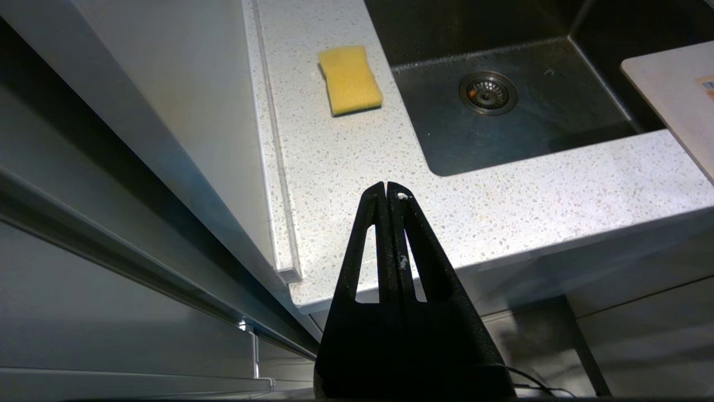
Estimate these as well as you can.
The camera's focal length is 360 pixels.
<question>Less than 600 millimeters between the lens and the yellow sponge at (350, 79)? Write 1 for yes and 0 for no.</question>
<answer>1</answer>
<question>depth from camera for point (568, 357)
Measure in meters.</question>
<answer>1.097 meters</answer>
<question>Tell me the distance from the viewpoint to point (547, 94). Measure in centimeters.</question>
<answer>72.0 centimeters</answer>
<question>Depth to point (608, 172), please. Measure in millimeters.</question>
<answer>396 millimeters</answer>
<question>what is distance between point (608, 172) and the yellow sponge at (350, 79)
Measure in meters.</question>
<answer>0.306 meters</answer>
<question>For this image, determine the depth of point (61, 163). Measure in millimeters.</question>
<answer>136 millimeters</answer>
